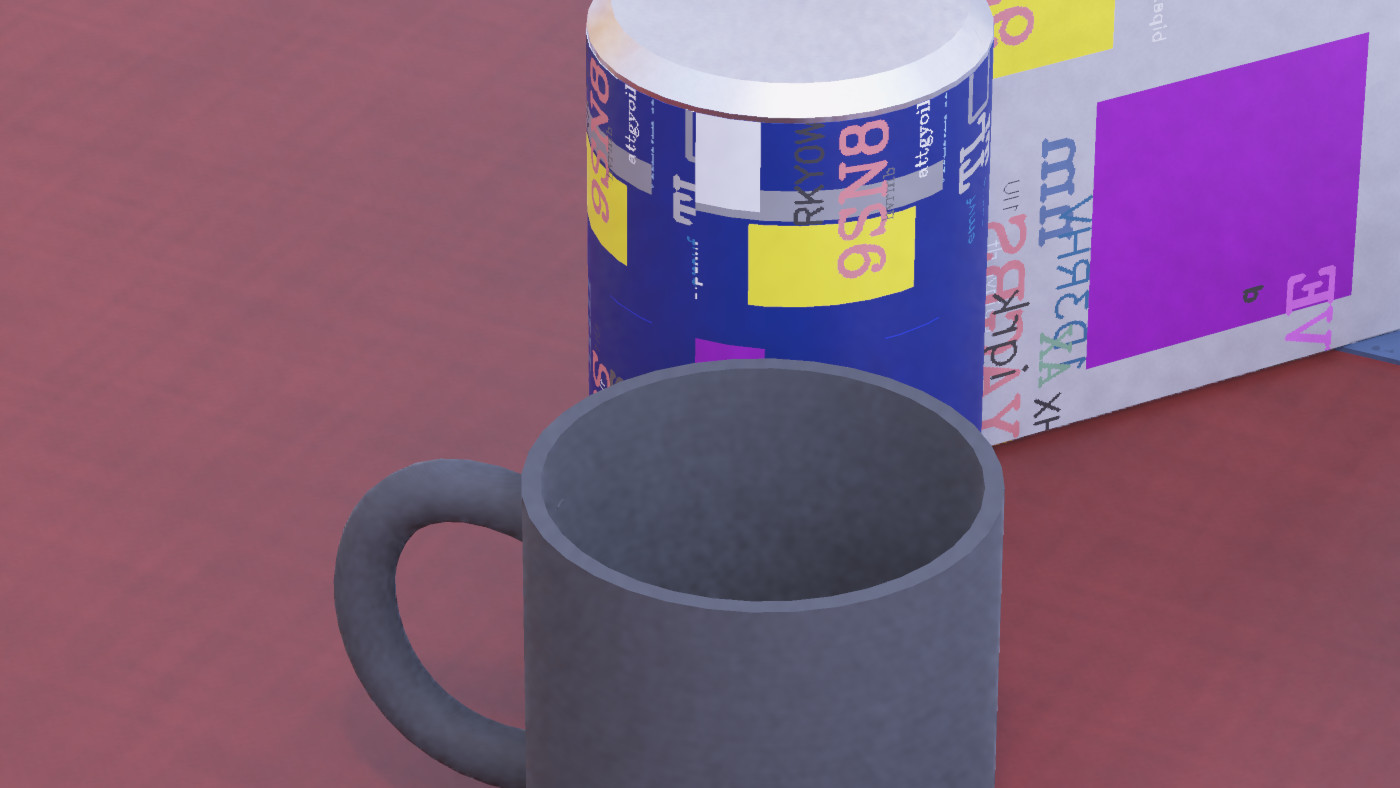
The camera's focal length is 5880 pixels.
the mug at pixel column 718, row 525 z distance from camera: 37.0 inches
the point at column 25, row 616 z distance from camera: 40.0 inches
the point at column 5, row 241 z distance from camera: 44.5 inches
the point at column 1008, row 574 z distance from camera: 40.5 inches
